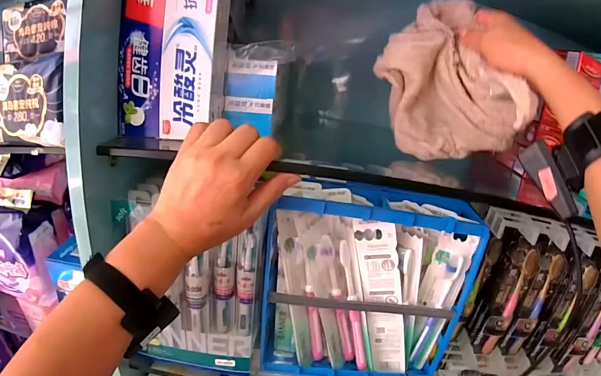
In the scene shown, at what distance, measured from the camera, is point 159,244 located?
0.272 m

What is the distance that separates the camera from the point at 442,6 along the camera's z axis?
0.356 metres

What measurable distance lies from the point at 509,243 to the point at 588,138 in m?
0.274

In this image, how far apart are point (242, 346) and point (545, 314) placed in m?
0.442

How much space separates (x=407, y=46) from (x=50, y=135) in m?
0.366

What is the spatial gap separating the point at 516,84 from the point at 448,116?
0.122m

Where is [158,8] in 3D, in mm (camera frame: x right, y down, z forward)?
(-134, -178, 313)

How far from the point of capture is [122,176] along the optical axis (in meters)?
0.369

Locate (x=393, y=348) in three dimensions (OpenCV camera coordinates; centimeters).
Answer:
(12.1, 20.1, 43.3)

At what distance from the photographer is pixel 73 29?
0.254 m

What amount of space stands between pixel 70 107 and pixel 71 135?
2.5 cm

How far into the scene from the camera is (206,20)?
31.4 centimetres

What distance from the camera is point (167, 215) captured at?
28.9 centimetres

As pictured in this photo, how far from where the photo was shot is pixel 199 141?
0.958 feet

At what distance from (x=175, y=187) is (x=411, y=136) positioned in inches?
9.71

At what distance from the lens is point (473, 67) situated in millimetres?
320

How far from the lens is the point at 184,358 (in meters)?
0.420

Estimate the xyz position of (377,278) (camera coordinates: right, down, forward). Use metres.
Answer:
(0.087, 0.099, 0.399)
